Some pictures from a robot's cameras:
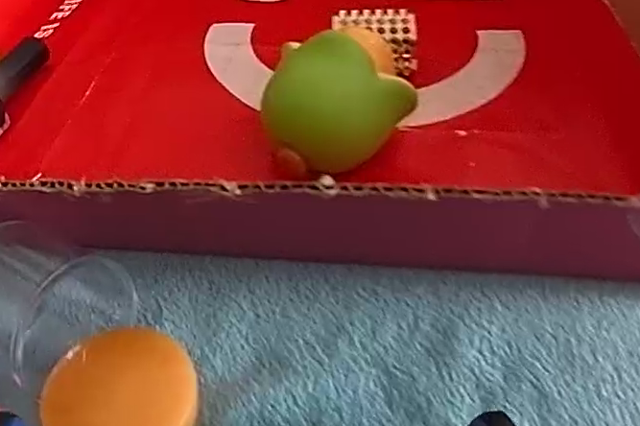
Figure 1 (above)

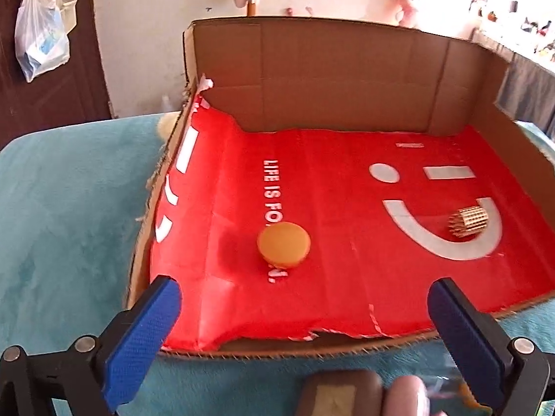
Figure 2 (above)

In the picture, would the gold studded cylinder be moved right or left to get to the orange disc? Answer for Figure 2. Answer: Left.
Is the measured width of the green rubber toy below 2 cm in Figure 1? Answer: No.
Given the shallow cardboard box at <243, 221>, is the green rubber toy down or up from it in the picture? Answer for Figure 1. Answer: Up.
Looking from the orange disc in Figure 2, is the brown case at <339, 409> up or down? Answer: Down.
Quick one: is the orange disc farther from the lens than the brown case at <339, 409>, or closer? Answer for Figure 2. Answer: Farther.
